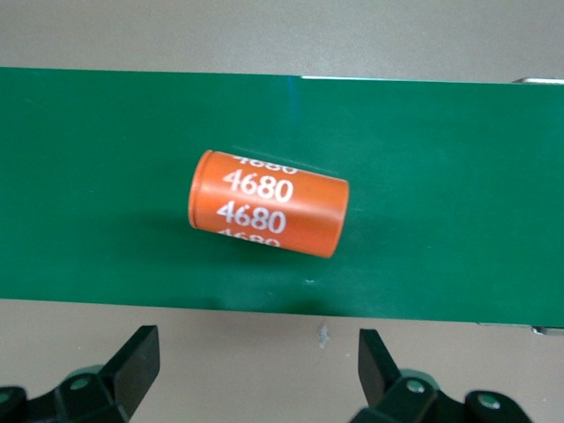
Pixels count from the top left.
In the tool frame, what's the up-or-down component of the offset to the orange cylinder at (269, 215) from the tool axis?
[A] up 57 mm
[B] down 57 mm
Answer:
A
Along the tool's pointing axis, how far past the tip is the orange cylinder at (269, 215) in millimetres?
Answer:
12 mm
how far sideways is the orange cylinder at (269, 215) from the tool tip
Answer in millimetres.
Answer:
right 3 mm
